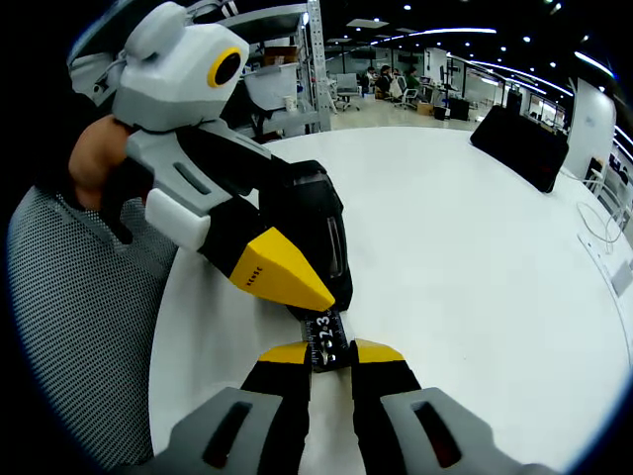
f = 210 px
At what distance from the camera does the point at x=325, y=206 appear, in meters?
0.106
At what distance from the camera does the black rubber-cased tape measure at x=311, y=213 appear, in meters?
0.105
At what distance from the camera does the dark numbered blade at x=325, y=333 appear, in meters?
0.114
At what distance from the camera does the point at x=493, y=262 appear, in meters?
0.151
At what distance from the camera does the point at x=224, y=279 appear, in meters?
0.170
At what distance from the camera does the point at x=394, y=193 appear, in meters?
0.236
